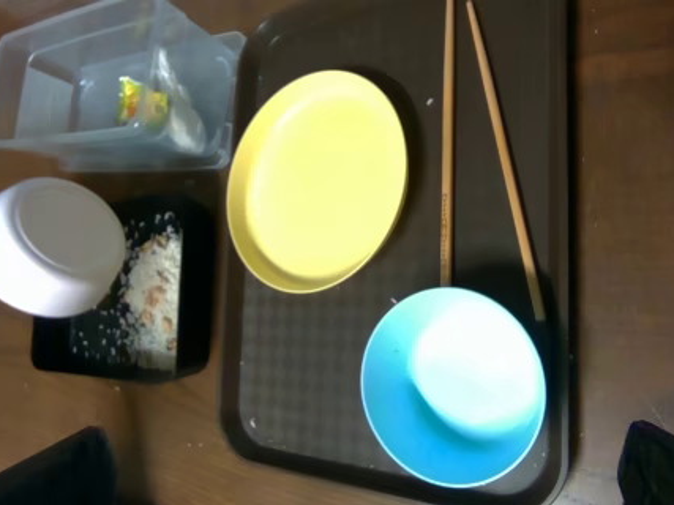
**Question:** Along the gripper's forward direction, how far do the fingertips have left to the tray @ (295, 336)? A rough figure will do.
**Answer:** 12 in.

**Question:** The gripper must shift which way to line up with the tray @ (295, 336), left or right?
**Answer:** Left.

